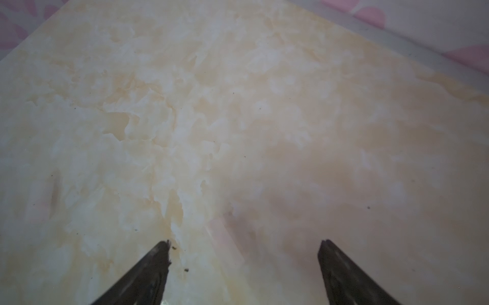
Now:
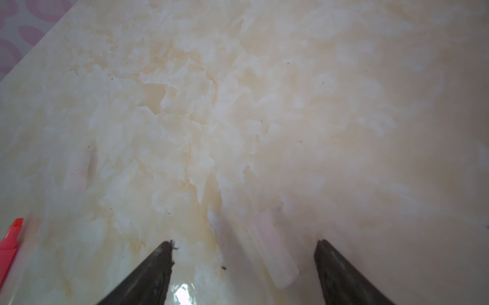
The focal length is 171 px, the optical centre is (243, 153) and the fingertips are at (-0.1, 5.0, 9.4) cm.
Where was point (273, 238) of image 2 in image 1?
[225, 237]
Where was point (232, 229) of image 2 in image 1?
[192, 236]
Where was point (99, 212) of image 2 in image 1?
[65, 239]
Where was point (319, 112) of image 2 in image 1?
[258, 132]
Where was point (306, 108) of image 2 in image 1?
[248, 129]
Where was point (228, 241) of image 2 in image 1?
[189, 246]
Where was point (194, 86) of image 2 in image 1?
[155, 114]
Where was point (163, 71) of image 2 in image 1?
[126, 100]
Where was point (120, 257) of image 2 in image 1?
[88, 278]
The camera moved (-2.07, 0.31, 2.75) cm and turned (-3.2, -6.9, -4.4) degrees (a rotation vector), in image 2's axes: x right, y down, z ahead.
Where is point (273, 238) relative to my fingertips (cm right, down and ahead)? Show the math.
Same point in image 1: (225, 237)
Lens distortion: small
With the camera's turn undone = (225, 237) rotated by (3.2, 6.9, 4.4) degrees = (240, 224)
Disparity in x = 240 − 273 = -33 px
Pixels from centre = 240 − 243 = -3 px
Depth = (focal length × move right − pixels from centre × move ahead) / disparity = (171 × (-2.07) − (-3) × 2.75) / (-33) = (-353.97 − (-8.25)) / (-33) = -345.72 / (-33) = 10.5 cm
Right of the camera ≈ 1.9 cm
Down from the camera ≈ 4.9 cm
Offset = (right, down, depth) − fingertips = (1.9, 4.9, 10.5) − (-0.1, 5.0, 9.4) = (2.0, -0.1, 1.1) cm
Between the fingers? maybe
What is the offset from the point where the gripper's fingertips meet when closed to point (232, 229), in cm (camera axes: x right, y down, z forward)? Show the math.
Same point in image 1: (192, 236)
Lens distortion: small
With the camera's turn undone = (192, 236) rotated by (3.2, 6.9, 4.4) degrees = (209, 219)
Disparity in x = 209 − 232 = -23 px
Pixels from centre = 209 − 243 = -34 px
Depth = (focal length × move right − pixels from centre × move ahead) / disparity = (171 × (-2.07) − (-34) × 2.75) / (-23) = (-353.97 − (-93.5)) / (-23) = -260.47 / (-23) = 11.3 cm
Right of the camera ≈ -0.7 cm
Down from the camera ≈ 4.7 cm
Offset = (right, down, depth) − fingertips = (-0.7, 4.7, 11.3) − (-0.1, 5.0, 9.4) = (-0.6, -0.3, 1.9) cm
Between the fingers? no
